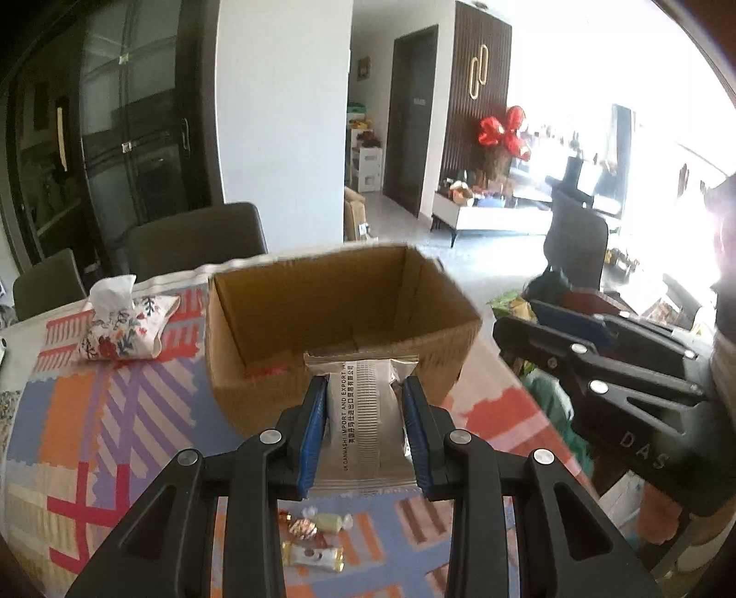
Question: what is distance of the spot at pixel (191,227) to the camera
Answer: 567 mm.

Question: what is distance of the open cardboard box seen at (321,294) to the camera
Answer: 332 mm.

Question: what is distance of the silver-white snack packet seen at (361,414) to the camera
Answer: 103 mm.

